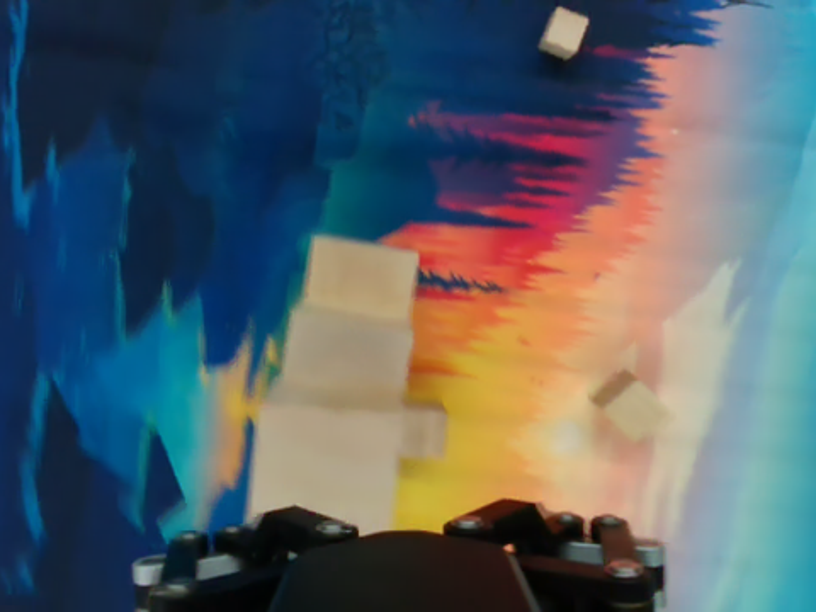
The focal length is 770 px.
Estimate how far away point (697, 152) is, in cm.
47.6
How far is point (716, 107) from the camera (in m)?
0.47
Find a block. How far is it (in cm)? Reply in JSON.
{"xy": [362, 272], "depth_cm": 42.1}
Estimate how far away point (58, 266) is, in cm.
47.3
